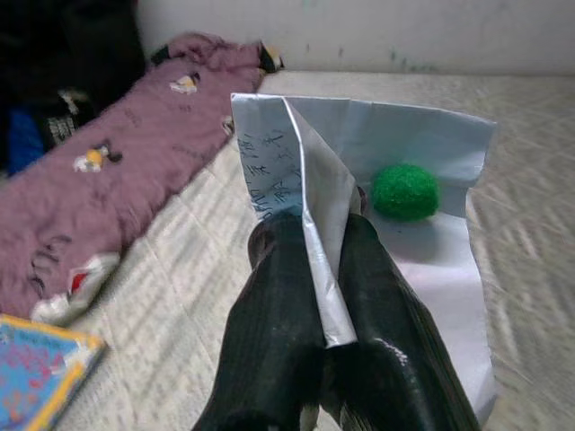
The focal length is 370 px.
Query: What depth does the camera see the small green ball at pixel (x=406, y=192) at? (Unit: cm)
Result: About 11.0 cm from the camera.
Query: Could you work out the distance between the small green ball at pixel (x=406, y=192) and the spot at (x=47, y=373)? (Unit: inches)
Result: Approximately 20.3 in.
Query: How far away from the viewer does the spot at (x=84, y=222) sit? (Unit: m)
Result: Its depth is about 0.668 m.
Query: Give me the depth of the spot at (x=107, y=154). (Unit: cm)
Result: The spot at (x=107, y=154) sits about 88.3 cm away.
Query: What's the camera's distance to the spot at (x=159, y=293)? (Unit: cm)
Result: It's roughly 56.1 cm from the lens.
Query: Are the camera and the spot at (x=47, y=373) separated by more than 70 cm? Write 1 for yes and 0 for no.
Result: 0
